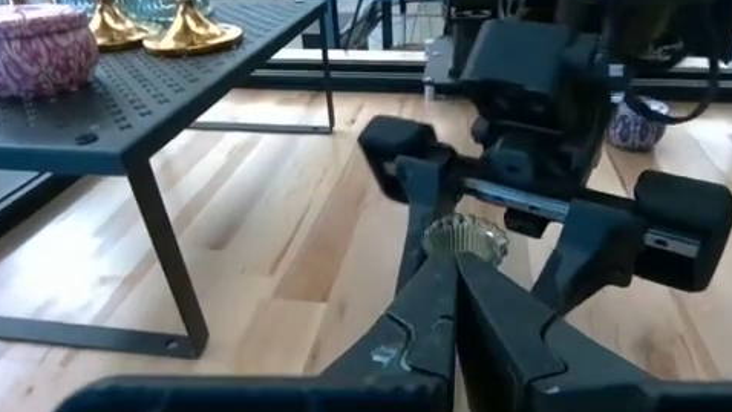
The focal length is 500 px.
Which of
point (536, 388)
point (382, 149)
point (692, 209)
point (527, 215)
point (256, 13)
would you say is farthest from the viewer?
point (256, 13)

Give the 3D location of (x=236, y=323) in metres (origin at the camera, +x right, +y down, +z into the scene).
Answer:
(-0.079, 0.073, 0.316)

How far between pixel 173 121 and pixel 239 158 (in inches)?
9.95

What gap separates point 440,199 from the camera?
254 mm

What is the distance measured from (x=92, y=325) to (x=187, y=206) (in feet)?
0.44

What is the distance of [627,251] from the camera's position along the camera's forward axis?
20.8 centimetres

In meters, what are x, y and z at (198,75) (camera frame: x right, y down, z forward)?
(-0.098, -0.077, 0.299)

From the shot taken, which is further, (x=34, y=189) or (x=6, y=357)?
(x=34, y=189)

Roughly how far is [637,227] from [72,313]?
0.34 metres

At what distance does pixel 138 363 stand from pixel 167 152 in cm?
27.7

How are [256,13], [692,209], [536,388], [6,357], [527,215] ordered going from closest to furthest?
1. [536,388]
2. [692,209]
3. [527,215]
4. [6,357]
5. [256,13]

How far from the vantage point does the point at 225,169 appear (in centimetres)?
48.6

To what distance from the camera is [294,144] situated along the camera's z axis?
0.52 m

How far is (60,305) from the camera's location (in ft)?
1.12

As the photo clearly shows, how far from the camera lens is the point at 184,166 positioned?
496mm

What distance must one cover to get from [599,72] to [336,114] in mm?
407

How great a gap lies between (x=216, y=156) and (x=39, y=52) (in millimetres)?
247

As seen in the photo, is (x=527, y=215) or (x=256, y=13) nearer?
(x=527, y=215)

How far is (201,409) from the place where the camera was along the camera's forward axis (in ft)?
0.12

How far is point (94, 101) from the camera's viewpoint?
0.27 metres

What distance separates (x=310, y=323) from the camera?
31.1 cm

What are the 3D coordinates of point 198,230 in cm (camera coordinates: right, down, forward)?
(-13.0, 1.9, 40.2)

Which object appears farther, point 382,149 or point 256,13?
point 256,13
